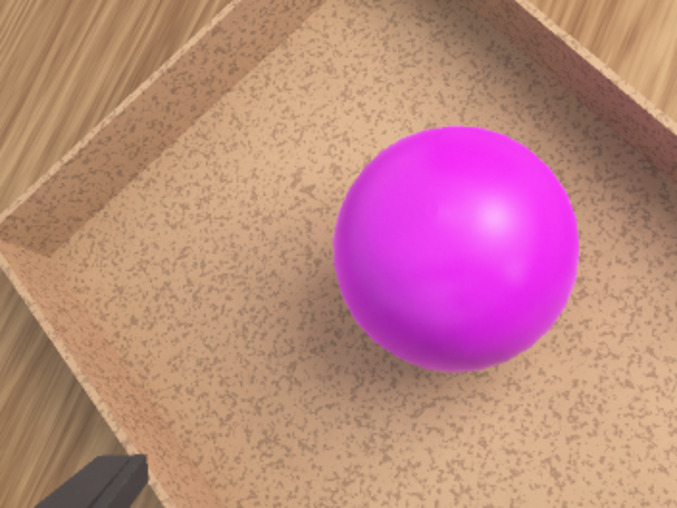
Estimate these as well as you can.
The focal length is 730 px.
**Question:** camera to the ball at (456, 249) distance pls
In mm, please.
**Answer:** 166 millimeters

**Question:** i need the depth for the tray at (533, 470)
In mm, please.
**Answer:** 207 millimeters

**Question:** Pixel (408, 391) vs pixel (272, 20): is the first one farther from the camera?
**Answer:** No

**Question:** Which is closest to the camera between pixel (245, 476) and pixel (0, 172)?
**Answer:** Pixel (245, 476)

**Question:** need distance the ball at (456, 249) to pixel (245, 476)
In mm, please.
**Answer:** 115 millimeters

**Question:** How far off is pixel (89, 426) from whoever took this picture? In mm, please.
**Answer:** 261 millimeters

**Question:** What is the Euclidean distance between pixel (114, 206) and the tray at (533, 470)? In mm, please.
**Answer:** 175 millimeters

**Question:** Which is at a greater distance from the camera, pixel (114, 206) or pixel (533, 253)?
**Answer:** Pixel (114, 206)

